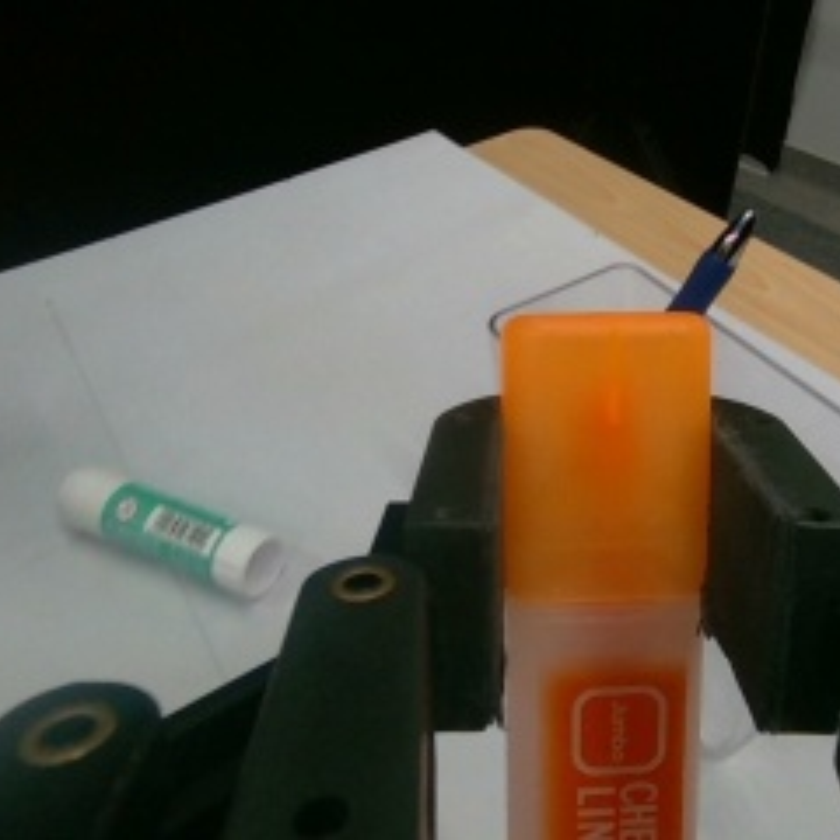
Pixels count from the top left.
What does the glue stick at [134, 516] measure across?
2.2 cm
